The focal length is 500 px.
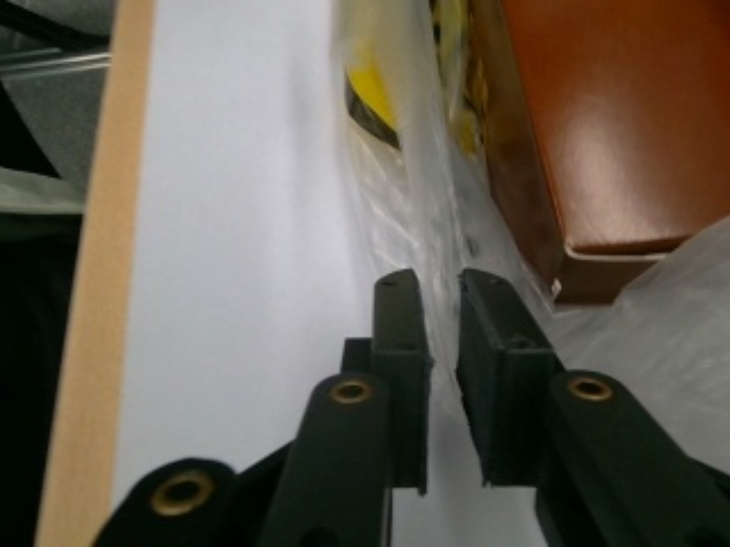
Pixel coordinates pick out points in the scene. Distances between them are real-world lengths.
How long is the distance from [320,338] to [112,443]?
0.197ft

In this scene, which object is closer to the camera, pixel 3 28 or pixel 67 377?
pixel 67 377

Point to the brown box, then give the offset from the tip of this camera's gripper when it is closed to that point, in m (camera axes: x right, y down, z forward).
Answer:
[644, 126], offset (0.037, -0.036, -0.022)

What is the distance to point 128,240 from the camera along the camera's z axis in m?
0.158

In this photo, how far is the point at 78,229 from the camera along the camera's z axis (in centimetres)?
27.7

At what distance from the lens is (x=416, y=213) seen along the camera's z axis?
0.403 feet

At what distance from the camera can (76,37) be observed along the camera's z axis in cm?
117.7

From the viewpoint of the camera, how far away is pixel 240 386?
13.5cm

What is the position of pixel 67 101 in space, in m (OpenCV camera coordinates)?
(-0.663, -0.385, 1.142)

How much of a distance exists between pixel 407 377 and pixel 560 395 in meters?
0.022

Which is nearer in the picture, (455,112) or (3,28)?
(455,112)

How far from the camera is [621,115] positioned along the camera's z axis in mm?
91

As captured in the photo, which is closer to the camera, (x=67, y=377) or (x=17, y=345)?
(x=67, y=377)

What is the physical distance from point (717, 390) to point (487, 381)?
64 millimetres

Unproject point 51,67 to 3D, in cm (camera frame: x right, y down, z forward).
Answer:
(-72.5, -47.9, 118.8)

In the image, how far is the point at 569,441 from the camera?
59 millimetres

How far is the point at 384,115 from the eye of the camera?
135 millimetres
